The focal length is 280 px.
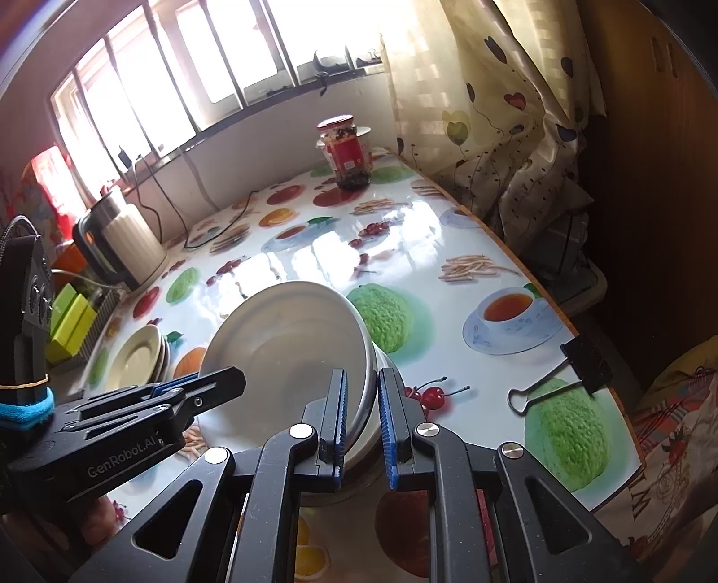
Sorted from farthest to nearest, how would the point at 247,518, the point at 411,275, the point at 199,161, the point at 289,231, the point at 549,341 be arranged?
1. the point at 199,161
2. the point at 289,231
3. the point at 411,275
4. the point at 549,341
5. the point at 247,518

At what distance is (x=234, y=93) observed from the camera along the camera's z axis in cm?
52.3

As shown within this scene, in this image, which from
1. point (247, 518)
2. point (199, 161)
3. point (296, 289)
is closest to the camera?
point (247, 518)

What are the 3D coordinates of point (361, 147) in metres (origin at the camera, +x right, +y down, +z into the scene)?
(0.006, -0.282, 0.437)

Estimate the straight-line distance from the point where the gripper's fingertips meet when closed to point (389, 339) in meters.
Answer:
0.117

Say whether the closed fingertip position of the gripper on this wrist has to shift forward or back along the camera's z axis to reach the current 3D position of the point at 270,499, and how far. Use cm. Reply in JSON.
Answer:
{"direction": "back", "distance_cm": 7.9}

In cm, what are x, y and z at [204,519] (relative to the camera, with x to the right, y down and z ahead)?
(-3.5, 4.8, 4.0)

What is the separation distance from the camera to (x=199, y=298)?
380mm

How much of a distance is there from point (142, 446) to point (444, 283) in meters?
0.268

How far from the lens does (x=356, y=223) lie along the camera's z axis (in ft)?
1.282

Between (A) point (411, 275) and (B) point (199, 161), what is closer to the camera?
(A) point (411, 275)

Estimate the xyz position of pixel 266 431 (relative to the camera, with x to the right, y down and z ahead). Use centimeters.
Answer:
(-5.6, 7.7, 14.8)

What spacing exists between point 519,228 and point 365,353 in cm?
51.5

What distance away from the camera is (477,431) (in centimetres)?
16.7

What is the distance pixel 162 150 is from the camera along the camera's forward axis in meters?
0.523

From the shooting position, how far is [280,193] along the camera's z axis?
0.583 meters

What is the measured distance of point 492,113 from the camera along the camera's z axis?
421 mm

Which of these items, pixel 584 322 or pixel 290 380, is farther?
pixel 584 322

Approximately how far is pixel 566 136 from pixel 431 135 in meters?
0.286

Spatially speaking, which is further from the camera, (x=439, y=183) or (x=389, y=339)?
(x=439, y=183)

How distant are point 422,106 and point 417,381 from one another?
534mm

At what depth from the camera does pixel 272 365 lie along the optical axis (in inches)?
6.59

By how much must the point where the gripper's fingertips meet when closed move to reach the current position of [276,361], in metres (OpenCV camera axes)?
(-0.053, 0.000, 0.038)

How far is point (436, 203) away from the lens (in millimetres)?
366

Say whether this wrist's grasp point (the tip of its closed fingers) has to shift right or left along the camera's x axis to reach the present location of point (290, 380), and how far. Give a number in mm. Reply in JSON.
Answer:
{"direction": "left", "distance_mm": 43}

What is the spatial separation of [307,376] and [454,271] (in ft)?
0.619

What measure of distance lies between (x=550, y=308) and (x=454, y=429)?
0.143 metres
